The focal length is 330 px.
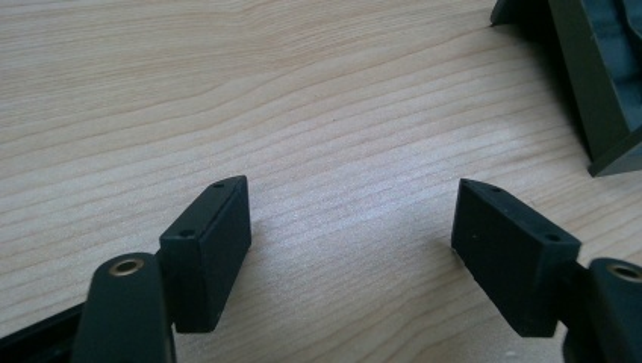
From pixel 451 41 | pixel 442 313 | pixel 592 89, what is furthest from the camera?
pixel 451 41

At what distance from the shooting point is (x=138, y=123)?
0.132 m

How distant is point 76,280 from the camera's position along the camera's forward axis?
10.2cm

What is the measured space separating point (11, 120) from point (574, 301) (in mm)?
192

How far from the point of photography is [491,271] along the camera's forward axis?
79 millimetres

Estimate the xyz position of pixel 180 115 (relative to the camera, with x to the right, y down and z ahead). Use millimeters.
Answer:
(-58, -27, 135)

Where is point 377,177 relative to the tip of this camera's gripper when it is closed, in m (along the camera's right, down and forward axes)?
(0.012, -0.009, 0.010)

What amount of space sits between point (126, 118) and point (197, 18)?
0.217 feet

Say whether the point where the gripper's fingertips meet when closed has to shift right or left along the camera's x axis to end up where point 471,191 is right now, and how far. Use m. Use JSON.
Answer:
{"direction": "right", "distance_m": 0.030}

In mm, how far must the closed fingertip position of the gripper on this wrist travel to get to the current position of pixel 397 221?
19

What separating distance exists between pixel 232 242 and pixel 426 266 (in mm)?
65

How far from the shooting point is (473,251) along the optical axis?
0.086 m

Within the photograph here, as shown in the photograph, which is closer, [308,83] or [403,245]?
[403,245]

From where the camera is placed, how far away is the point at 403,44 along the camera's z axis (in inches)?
6.25

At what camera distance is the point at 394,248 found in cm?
11.1

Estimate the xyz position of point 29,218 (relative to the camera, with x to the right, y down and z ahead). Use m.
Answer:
(-0.100, 0.013, 0.111)

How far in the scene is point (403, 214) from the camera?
0.117 m

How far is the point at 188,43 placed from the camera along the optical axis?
155mm

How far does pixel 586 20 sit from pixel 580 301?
0.113m

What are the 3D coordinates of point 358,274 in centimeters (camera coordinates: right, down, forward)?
(1.2, 3.0, 10.7)

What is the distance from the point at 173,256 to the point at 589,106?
153 mm

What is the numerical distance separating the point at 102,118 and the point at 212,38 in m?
0.062

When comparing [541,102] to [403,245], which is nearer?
[403,245]

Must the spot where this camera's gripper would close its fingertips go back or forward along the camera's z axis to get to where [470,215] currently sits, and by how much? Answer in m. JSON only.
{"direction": "back", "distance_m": 0.027}

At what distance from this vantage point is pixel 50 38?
15.4 cm

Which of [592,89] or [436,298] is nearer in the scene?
[436,298]

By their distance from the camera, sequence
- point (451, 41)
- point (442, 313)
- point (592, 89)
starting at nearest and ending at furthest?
point (442, 313), point (592, 89), point (451, 41)
